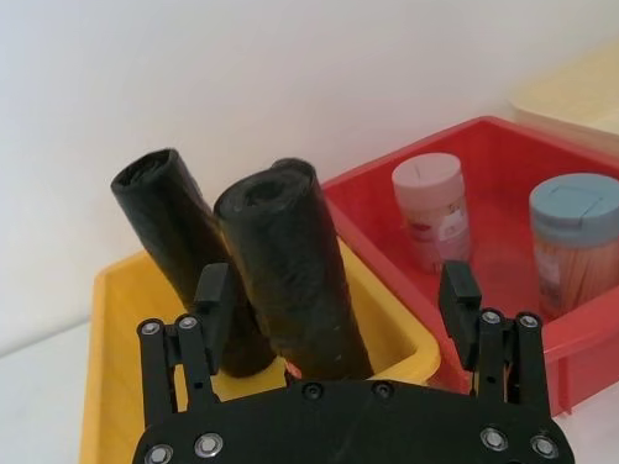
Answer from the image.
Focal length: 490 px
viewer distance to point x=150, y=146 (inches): 15.7
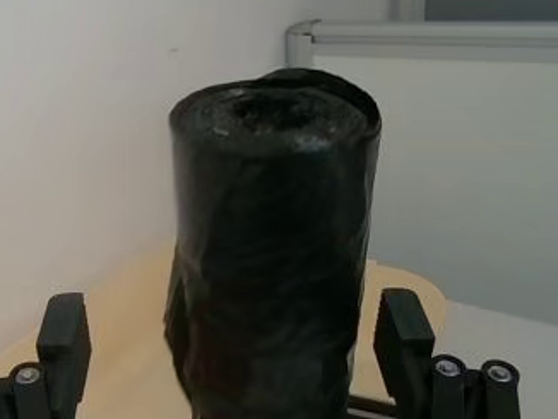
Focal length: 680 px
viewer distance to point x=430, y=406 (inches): 5.8
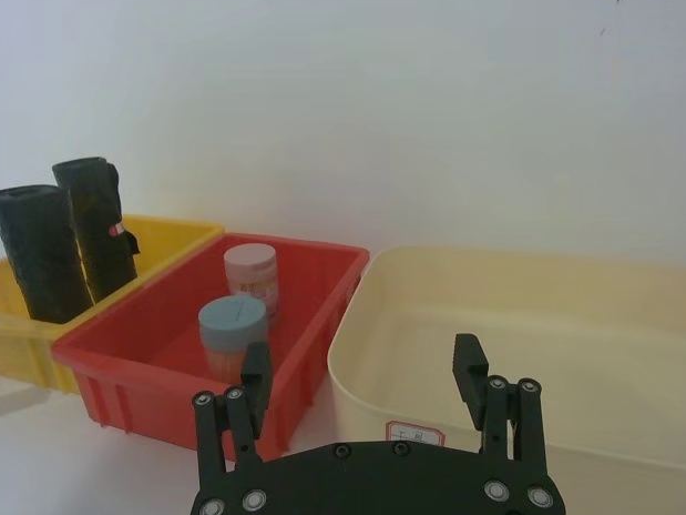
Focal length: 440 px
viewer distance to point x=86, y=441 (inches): 12.7
